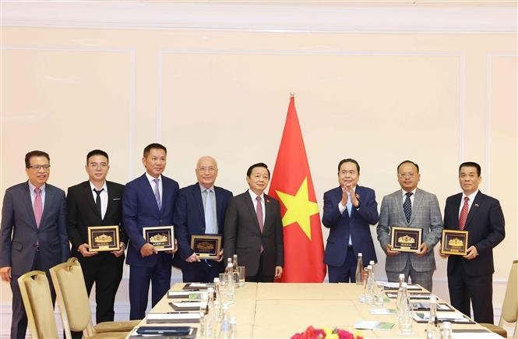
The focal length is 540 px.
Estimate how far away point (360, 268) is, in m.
4.055
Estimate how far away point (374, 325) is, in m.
2.820
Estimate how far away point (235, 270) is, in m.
3.924
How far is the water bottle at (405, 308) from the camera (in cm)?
277.5
